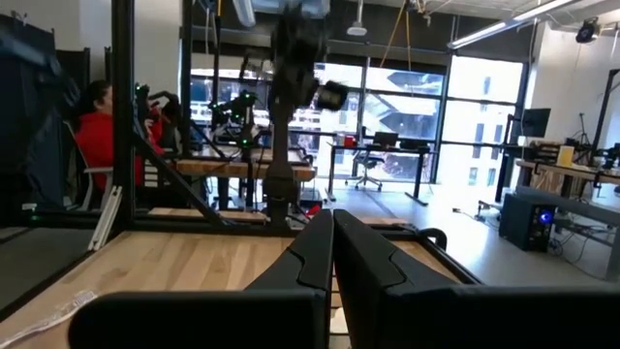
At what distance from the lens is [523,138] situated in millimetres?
3707

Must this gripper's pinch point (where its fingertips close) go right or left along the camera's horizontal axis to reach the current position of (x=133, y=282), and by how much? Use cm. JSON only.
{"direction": "left", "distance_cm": 30.6}

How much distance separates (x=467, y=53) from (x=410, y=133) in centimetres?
138.4

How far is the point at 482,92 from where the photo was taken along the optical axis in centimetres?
464.6

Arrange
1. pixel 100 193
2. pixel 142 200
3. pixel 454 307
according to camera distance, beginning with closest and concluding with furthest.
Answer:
1. pixel 454 307
2. pixel 142 200
3. pixel 100 193

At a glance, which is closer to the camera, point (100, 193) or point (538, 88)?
point (100, 193)

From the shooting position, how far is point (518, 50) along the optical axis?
457.9 centimetres

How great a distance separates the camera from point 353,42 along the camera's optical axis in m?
4.320

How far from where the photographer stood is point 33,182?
2.405ft

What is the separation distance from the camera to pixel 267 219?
2.611 ft

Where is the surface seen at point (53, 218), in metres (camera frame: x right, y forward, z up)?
(-0.595, 0.731, -0.110)

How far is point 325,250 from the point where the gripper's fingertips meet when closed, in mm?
35

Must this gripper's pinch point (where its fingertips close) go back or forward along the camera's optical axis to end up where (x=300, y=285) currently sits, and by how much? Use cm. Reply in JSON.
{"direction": "back", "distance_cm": 5.0}

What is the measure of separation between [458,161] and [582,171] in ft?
6.738

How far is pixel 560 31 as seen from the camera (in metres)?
4.468

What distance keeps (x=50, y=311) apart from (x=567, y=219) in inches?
146.20

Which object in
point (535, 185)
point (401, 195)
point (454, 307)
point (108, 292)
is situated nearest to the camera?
point (454, 307)

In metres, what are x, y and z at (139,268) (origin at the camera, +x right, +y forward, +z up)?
(-0.310, 0.575, -0.177)

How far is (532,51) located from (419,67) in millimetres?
1699

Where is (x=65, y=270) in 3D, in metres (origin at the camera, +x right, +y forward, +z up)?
(-0.422, 0.544, -0.173)

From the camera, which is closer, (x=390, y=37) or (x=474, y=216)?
(x=474, y=216)

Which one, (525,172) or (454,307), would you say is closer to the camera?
(454,307)

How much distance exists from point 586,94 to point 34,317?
20.443 ft

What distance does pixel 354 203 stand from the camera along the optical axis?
148.15 inches

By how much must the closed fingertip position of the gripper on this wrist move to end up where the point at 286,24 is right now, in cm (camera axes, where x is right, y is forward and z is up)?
(-4.8, 42.8, 26.9)

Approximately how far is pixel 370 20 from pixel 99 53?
329.6 cm

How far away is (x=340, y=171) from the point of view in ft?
14.197
